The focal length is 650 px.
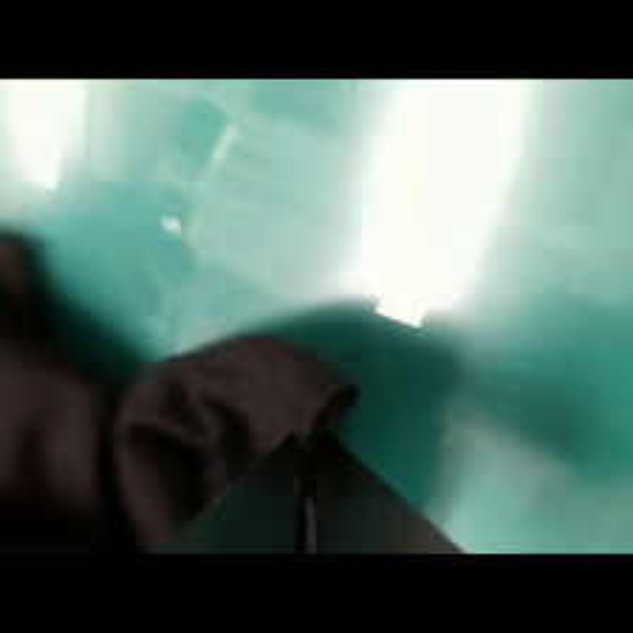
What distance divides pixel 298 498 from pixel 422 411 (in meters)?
0.054

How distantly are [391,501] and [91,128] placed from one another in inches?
5.76

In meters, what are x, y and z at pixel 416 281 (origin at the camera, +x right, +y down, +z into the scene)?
(0.034, -0.017, 0.156)

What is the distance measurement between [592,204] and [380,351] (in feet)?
0.196

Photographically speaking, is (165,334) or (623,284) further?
(165,334)

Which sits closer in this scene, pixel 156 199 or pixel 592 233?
pixel 592 233

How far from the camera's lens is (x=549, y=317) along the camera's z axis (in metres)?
0.142

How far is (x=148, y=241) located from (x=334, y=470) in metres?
0.100

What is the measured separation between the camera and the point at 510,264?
143 millimetres

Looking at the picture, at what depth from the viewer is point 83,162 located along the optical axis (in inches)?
8.10

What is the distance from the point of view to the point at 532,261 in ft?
0.461

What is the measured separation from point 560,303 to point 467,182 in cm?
3.3

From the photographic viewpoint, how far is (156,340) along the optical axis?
21.1cm

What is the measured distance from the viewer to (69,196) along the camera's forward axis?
0.214 m

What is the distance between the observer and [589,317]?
0.451 ft

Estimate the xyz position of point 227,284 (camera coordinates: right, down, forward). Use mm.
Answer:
(-14, -20, 189)

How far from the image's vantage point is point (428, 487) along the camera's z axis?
0.171m

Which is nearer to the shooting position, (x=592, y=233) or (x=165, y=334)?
(x=592, y=233)

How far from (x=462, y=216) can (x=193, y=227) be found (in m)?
0.079

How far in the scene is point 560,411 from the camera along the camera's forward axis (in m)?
0.146

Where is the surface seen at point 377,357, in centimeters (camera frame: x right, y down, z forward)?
(2.7, 0.2, 16.8)
